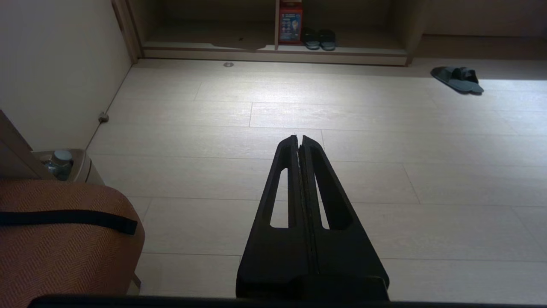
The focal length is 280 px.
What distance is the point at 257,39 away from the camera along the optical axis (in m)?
1.744

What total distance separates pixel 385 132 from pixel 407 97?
0.358 metres

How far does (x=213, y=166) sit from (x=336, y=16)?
153.5 cm

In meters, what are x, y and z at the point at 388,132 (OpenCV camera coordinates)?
(0.500, -0.101, 1.218)

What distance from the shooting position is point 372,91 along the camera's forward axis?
4.795 feet

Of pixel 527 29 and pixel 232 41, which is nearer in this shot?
pixel 232 41

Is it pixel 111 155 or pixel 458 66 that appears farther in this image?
pixel 458 66

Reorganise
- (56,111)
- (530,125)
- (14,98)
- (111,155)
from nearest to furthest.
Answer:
(14,98) < (56,111) < (111,155) < (530,125)

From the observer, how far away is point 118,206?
1.306ft

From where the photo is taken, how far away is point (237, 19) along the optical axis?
1.977 m

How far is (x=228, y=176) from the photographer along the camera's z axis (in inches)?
39.64

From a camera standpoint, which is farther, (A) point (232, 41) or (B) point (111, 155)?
(A) point (232, 41)

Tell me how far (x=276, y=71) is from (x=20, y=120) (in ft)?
3.796

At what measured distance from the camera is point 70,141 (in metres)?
1.029

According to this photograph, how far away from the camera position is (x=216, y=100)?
1.364m

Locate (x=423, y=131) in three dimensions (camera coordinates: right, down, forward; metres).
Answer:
(0.663, -0.105, 1.231)

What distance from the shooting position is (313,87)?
1.472 m

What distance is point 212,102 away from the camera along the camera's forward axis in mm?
1345

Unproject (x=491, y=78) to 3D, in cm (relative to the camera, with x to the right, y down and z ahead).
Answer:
(126.7, -45.3, 161.3)

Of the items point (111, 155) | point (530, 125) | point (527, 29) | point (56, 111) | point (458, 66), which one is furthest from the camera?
point (527, 29)

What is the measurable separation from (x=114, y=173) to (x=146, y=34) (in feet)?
3.471

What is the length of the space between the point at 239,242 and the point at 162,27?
162.7 cm

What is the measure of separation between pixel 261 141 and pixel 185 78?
0.667 metres
